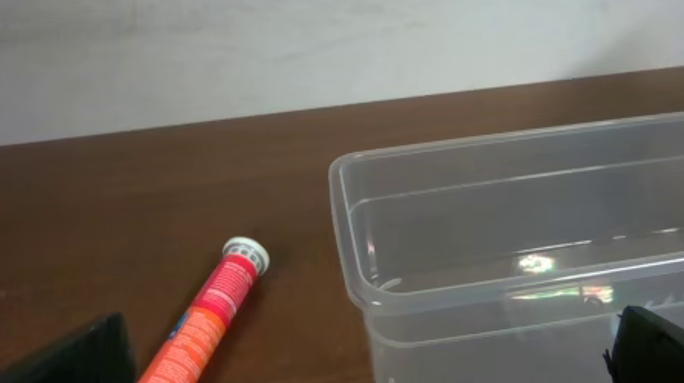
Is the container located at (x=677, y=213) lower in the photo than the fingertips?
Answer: No.
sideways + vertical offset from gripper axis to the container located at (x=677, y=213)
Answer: Move the gripper 8.9 inches to the right and 5.0 inches down.
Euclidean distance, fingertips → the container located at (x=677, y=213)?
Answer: About 14.2 inches from the container.
